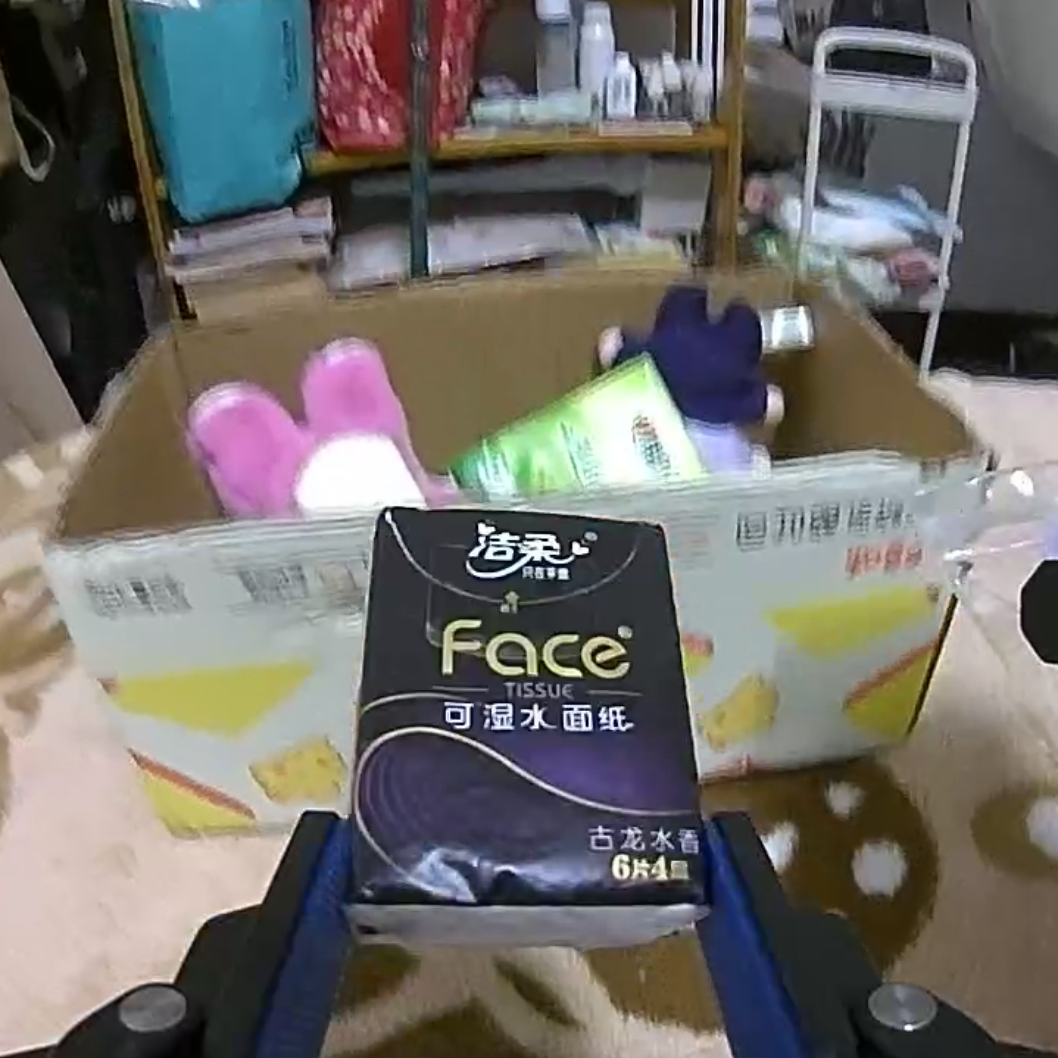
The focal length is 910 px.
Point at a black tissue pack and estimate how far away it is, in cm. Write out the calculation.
Position in the image: (526, 801)
Endpoints: (356, 725), (689, 725)
Apparent span = 689 - 356 = 333 px
Physical span ≈ 4.4 cm
Depth = focal length · physical span / apparent span = 910 · 4.4 / 333 = 12.0 cm
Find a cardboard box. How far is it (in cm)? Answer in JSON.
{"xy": [215, 634], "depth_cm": 21.0}
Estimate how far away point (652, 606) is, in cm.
13.2
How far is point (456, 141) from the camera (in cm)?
90.7
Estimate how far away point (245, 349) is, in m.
0.306
